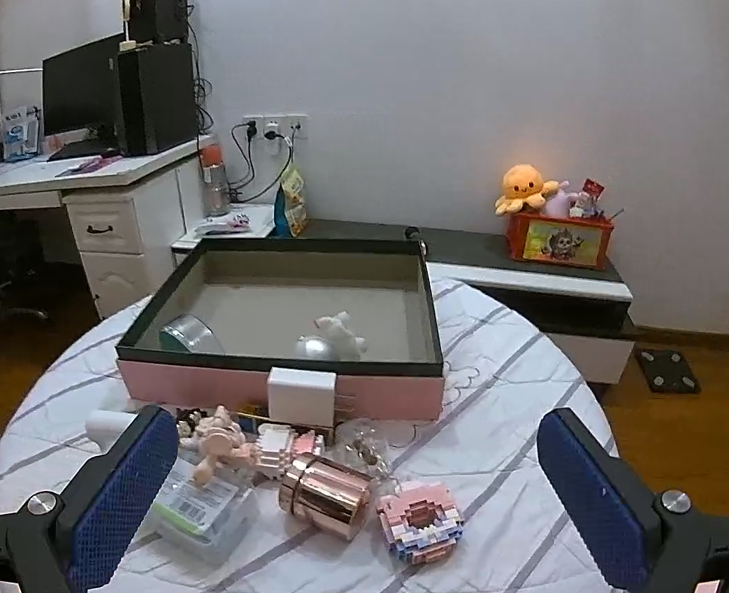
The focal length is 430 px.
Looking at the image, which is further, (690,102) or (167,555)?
(690,102)

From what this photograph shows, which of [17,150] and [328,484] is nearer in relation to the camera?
[328,484]

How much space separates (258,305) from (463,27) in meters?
1.206

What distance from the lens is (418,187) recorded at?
1484 mm

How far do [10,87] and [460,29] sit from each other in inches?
89.13

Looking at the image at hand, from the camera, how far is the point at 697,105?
110.5 cm

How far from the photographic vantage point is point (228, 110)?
57.24 inches

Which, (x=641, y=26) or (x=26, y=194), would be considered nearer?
(x=641, y=26)

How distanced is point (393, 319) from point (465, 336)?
3.23 inches

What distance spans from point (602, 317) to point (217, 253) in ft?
3.858

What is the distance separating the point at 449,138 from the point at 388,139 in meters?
0.210

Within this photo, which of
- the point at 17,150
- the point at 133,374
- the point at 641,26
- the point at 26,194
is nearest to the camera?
the point at 133,374

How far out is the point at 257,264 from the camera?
0.538 m

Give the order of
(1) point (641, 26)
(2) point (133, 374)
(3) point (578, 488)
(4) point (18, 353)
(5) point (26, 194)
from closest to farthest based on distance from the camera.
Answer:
(3) point (578, 488), (2) point (133, 374), (1) point (641, 26), (5) point (26, 194), (4) point (18, 353)

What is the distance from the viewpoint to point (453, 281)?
0.551m

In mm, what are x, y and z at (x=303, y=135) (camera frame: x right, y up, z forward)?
(-216, 576, 1460)

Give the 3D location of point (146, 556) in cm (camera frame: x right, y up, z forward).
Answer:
(-14.4, -17.4, 22.2)

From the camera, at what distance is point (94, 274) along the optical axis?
1.253 m

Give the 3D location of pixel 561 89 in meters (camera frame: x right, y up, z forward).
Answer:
(0.665, 0.690, 1.218)

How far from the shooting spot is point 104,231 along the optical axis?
1.154 m

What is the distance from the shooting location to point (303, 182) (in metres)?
1.546

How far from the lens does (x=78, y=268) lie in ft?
6.553

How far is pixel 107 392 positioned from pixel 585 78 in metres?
1.531
